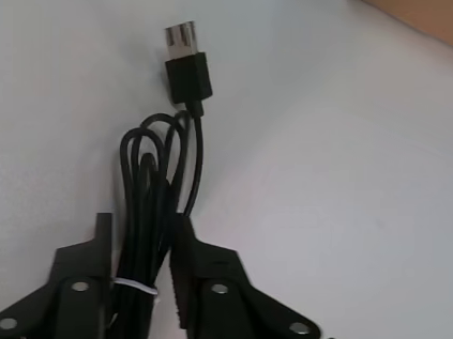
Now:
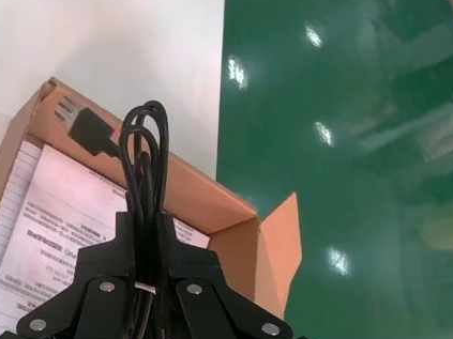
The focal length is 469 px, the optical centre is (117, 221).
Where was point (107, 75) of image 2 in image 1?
out of view
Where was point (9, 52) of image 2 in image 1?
out of view
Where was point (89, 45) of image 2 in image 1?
out of view
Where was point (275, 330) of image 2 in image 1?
on the gripper
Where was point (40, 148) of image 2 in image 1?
out of view
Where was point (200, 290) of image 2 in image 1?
on the gripper
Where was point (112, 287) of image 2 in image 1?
on the gripper
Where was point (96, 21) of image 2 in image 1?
out of view
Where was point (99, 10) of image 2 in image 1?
out of view
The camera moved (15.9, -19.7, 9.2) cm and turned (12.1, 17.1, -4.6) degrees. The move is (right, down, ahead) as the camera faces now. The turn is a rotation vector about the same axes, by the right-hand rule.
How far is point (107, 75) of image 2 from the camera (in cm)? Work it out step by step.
Same point in image 1: out of view, so can't triangulate
Depth by eye: about 34.7 cm
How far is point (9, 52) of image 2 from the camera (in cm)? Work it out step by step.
Same point in image 1: out of view, so can't triangulate
Depth by eye: about 30.6 cm
